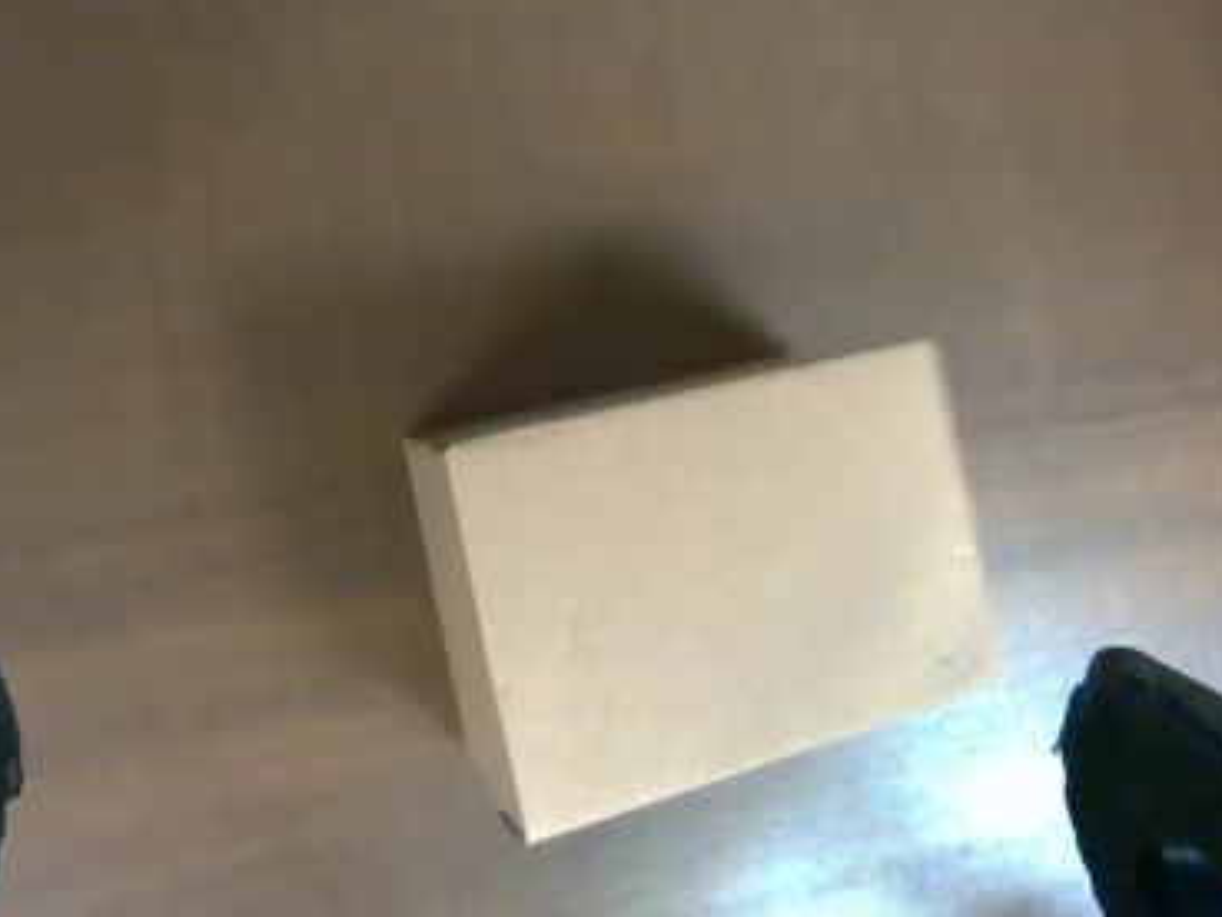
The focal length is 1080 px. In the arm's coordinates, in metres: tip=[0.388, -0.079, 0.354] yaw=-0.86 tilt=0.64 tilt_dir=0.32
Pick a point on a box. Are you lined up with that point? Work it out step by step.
Box: at (702, 549)
Going straight down, the gripper lands at: (308, 507)
Gap right in the picture ≈ 0.131 m
Gap up in the picture ≈ -0.010 m
Picture right, in the arm's axes = (cos(yaw), sin(yaw)) = (cos(-0.86), sin(-0.86)) = (0.652, -0.758)
Picture up, in the arm's axes = (-sin(yaw), cos(yaw)) = (0.758, 0.652)
Move = gap right × picture right + gap up × picture up = 0.131 × (0.652, -0.758) + (-0.010) × (0.758, 0.652) = (0.078, -0.106) m
Goal = tip + move = (0.388, -0.079) + (0.078, -0.106) = (0.466, -0.185) m
Length of the move = √(0.078² + (-0.106)²) = 0.132 m
Lined up (within 0.02 m)? 0.132 ≥ 0.02, so no
